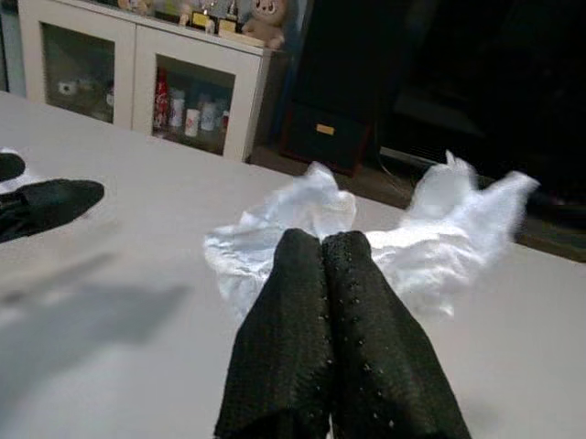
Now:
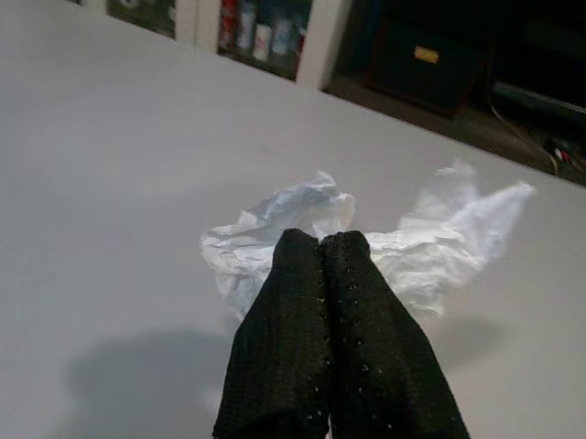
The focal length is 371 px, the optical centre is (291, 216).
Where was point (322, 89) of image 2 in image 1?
[246, 160]
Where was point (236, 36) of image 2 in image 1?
[169, 117]
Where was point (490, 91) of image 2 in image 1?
[379, 154]
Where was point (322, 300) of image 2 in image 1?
on the gripper
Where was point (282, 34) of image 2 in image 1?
[208, 115]
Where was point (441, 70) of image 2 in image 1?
[338, 140]
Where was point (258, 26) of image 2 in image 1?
[188, 110]
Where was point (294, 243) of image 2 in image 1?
on the gripper
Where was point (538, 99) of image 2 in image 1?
[416, 158]
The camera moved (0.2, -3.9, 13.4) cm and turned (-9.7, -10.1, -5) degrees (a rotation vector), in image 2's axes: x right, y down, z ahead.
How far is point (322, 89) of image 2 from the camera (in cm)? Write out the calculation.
Match in image 1: (246, 160)
Lens distortion: small
Corrected for the turn = (246, 160) rotated by (9.7, 10.1, 5) degrees = (319, 93)
Shift in y = 93 − 89 = 4 px, too small to triangulate
Estimated depth ≈ 97.3 cm
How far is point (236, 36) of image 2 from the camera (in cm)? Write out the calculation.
Match in image 1: (169, 117)
Lens distortion: small
Corrected for the turn = (169, 117) rotated by (9.7, 10.1, 5) degrees = (245, 43)
Shift in x = 245 − 236 = 9 px, too small to triangulate
Estimated depth ≈ 103.4 cm
